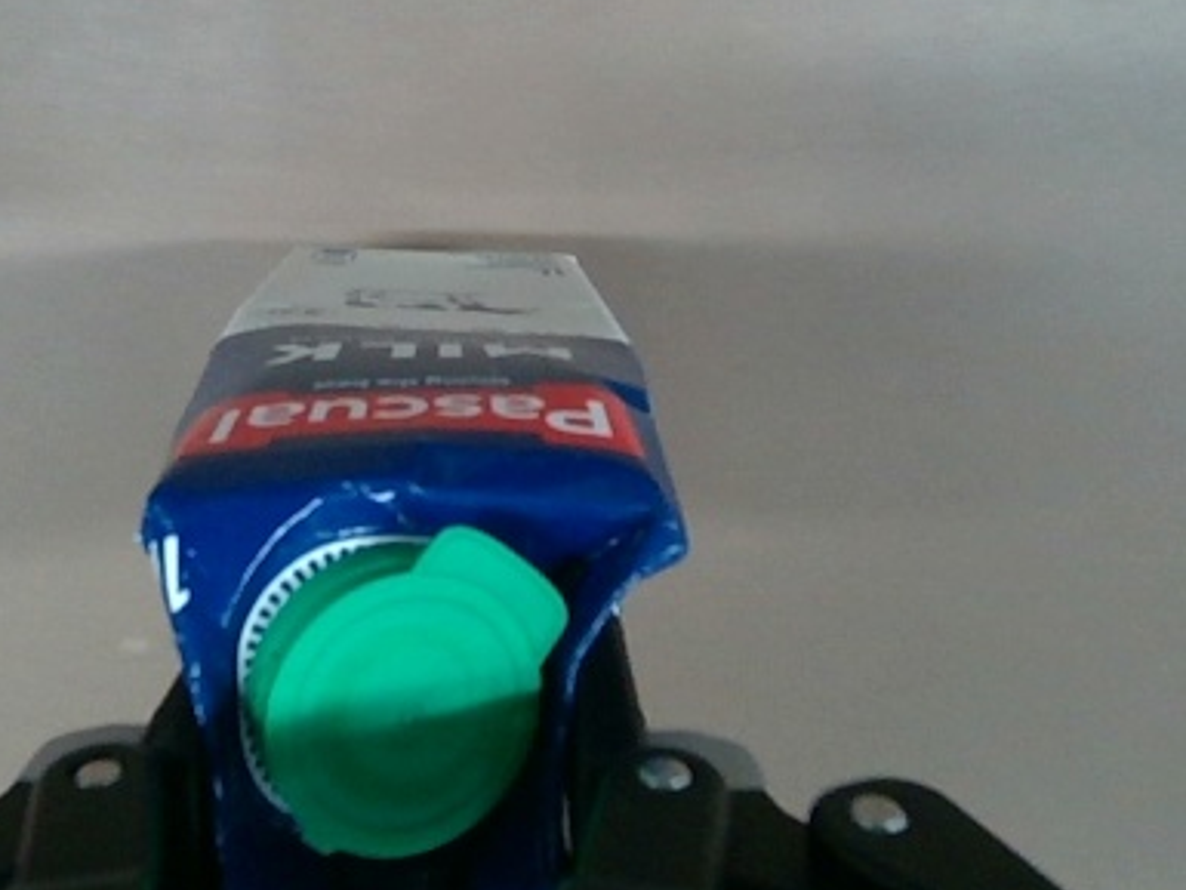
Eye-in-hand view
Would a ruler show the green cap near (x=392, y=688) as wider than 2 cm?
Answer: yep
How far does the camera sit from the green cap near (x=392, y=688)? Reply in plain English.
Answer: The depth of the green cap near (x=392, y=688) is 120 mm.
